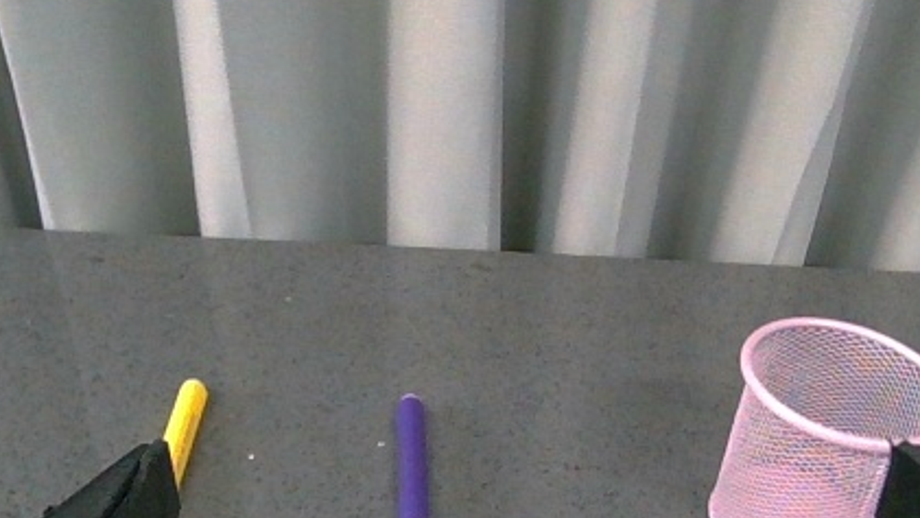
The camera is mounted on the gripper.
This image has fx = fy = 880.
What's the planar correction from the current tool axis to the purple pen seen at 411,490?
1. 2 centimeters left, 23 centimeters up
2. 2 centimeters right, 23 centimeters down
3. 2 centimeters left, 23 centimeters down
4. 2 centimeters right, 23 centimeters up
3
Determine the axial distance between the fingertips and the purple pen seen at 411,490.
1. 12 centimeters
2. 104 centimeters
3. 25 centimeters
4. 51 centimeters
3
